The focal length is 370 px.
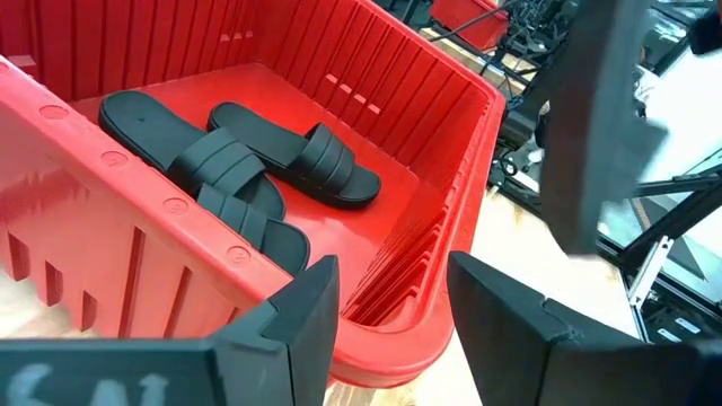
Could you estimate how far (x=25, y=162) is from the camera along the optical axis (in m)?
0.191

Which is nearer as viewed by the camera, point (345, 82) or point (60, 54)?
point (60, 54)

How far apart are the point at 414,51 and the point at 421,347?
0.558 metres

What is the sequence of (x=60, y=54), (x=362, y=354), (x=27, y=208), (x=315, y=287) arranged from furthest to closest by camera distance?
(x=60, y=54)
(x=27, y=208)
(x=362, y=354)
(x=315, y=287)

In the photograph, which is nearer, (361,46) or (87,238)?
(87,238)

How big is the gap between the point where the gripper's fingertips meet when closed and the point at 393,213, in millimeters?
471

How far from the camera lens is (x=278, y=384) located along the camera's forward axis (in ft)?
0.172

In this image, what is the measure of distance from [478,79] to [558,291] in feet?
1.253

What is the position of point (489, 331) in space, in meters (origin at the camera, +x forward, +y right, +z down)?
(0.079, 0.027, 0.027)

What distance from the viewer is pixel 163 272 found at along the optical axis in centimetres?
18.1

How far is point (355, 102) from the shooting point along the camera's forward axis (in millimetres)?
681

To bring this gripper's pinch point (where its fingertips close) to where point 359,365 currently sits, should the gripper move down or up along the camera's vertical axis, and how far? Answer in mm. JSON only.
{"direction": "down", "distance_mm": 37}

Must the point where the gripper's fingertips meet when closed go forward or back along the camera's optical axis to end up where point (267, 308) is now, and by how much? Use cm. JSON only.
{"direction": "back", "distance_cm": 3.9}

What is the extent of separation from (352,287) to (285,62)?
47.8 cm

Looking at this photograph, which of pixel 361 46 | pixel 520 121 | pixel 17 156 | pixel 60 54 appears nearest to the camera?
pixel 17 156

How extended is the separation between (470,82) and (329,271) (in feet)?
1.884

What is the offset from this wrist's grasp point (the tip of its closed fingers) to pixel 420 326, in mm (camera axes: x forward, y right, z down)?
(48, 14, 33)

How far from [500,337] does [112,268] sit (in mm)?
212

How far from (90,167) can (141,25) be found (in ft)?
1.301

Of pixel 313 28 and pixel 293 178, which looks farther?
pixel 313 28

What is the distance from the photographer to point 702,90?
3.375 m

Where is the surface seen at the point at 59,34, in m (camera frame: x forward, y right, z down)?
(0.362, -0.305, -0.173)

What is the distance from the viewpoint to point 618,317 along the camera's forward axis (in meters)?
0.636

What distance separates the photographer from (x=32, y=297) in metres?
0.293

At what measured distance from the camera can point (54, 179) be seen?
0.186 m

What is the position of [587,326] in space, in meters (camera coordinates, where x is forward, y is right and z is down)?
(0.062, 0.039, 0.021)

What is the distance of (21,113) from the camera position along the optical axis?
0.469 feet
